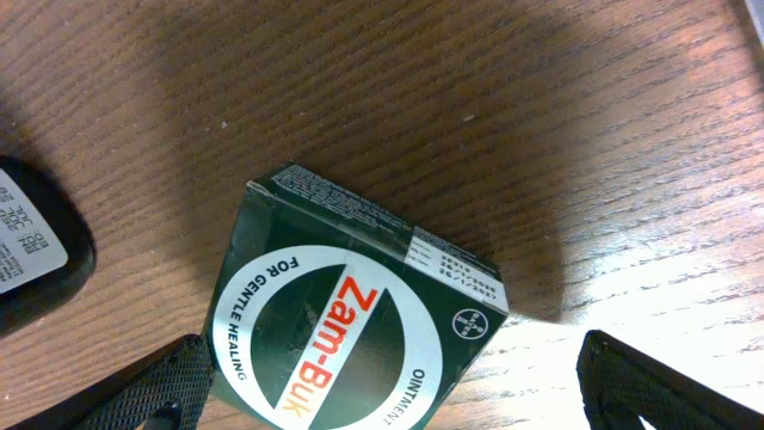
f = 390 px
Input: Could you estimate how far the dark green Zam-Buk box at (359, 309) is from the fingertips of the gripper?
(A) 1.2 inches (B) 0.7 inches
Output: (B) 0.7 inches
Input: Measure the gap from the fingertips to the white printed label at (436, 263).
Output: 1.1 inches
